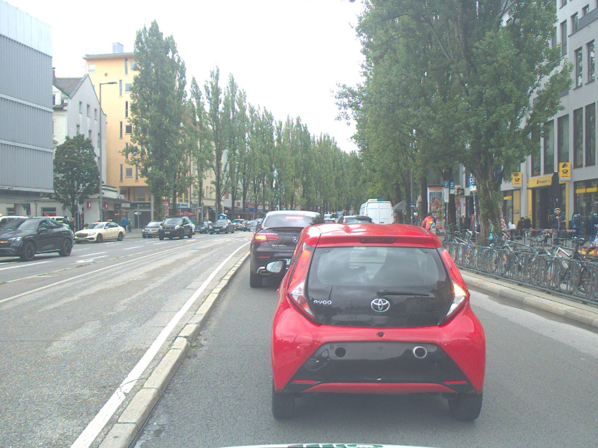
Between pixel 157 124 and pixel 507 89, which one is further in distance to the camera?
pixel 157 124

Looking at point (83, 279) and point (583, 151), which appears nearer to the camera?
point (83, 279)

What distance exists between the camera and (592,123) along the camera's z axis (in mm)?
38368

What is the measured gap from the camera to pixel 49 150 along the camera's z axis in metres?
61.6

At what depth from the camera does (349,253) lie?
17.9 feet

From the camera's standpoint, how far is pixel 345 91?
31744 millimetres

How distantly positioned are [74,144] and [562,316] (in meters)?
69.0

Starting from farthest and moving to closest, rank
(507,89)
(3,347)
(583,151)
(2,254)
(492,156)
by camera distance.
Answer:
(583,151) > (492,156) > (507,89) > (2,254) > (3,347)

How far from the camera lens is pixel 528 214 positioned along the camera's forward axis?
41622 millimetres

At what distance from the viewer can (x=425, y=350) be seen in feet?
14.1

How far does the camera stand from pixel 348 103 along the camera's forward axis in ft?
106

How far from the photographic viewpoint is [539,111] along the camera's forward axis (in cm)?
2845

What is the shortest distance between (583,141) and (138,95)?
5556 cm

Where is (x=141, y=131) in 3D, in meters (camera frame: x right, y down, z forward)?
(-20.03, -11.15, 76.78)

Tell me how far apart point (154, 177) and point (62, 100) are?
1496 centimetres

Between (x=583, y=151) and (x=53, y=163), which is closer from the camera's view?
(x=583, y=151)

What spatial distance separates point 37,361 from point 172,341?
1.49m

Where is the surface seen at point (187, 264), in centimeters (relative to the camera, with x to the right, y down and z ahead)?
(-332, 114, 1809)

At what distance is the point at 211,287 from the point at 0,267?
37.3 feet

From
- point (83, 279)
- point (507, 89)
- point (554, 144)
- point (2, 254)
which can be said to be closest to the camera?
point (83, 279)

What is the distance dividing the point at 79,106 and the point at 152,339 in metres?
77.8

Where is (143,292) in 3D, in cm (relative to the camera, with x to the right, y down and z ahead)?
(-291, 122, 1131)

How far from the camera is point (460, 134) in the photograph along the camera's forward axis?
2860 centimetres
